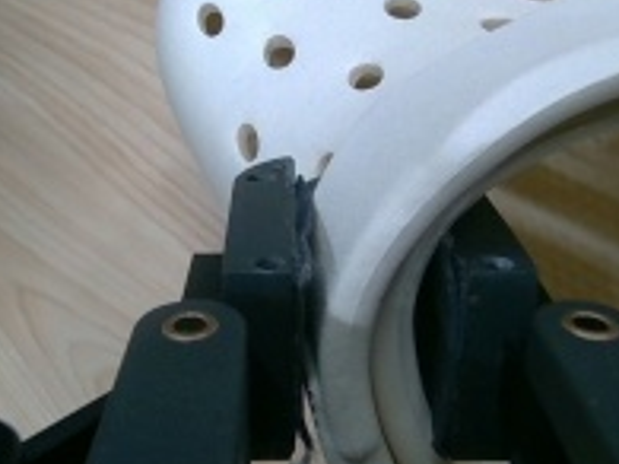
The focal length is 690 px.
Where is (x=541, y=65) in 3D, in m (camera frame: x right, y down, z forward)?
(0.026, -0.019, 0.078)

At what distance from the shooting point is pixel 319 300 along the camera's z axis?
0.083 metres

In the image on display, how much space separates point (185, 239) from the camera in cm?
21.7

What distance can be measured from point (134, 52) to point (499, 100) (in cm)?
20.5

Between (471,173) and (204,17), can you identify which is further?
(204,17)

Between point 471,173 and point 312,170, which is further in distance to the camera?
point 312,170

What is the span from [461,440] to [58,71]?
23.5 centimetres

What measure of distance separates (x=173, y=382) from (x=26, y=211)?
0.659ft

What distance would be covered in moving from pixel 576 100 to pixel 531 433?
0.037m

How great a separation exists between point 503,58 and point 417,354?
38 mm

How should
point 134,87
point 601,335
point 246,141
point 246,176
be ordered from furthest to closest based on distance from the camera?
point 134,87, point 246,141, point 246,176, point 601,335

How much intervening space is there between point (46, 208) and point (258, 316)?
186 millimetres

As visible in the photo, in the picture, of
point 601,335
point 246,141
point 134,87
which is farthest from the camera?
point 134,87

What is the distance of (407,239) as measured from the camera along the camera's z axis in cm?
7.9

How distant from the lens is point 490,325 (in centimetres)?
7.7

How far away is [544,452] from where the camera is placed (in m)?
0.072

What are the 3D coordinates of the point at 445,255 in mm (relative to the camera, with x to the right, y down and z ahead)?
(16, 3, 80)

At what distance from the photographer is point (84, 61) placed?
26.3cm

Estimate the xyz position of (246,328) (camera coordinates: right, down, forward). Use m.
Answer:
(-0.007, 0.010, 0.072)

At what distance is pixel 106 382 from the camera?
20.7 cm

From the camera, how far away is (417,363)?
87mm

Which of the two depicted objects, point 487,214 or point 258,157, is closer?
point 487,214

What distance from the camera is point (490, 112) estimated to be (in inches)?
3.06
